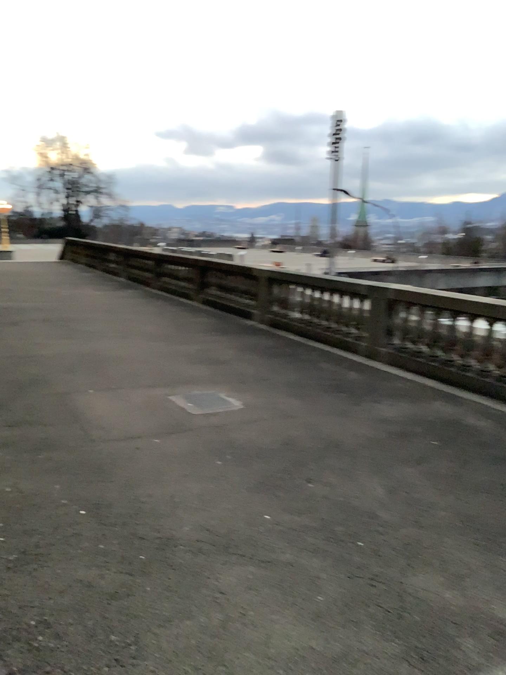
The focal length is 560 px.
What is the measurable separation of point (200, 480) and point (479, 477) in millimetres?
2058

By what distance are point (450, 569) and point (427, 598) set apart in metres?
0.33

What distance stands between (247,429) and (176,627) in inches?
97.7

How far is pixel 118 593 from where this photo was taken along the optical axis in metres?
2.61

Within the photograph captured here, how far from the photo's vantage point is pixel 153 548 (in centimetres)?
298

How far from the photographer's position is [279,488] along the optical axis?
3781 millimetres

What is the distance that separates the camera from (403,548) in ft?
10.3

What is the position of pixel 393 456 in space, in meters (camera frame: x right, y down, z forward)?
(1.11, 0.99, 4.42)

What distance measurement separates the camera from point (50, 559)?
9.32ft

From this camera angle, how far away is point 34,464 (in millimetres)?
3941

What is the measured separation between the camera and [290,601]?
2627mm

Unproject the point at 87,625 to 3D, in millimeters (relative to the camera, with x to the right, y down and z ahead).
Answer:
(-705, 1259, 2396)

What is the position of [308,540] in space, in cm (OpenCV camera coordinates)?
(32, 118, 315)

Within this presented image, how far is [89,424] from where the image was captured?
15.6 ft

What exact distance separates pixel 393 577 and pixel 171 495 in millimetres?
1439

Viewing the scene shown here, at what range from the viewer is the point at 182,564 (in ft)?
9.37
